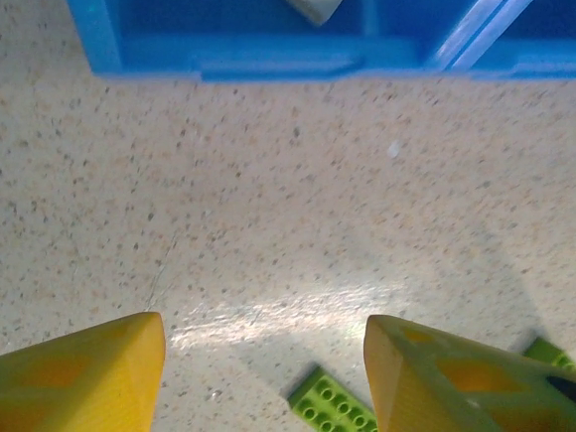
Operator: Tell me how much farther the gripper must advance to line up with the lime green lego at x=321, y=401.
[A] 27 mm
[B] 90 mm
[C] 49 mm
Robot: B
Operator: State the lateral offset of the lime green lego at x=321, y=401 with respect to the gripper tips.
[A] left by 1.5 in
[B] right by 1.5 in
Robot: B
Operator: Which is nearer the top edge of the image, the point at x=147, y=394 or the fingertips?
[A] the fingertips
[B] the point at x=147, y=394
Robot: A
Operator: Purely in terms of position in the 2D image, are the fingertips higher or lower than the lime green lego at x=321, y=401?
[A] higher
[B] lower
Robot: A
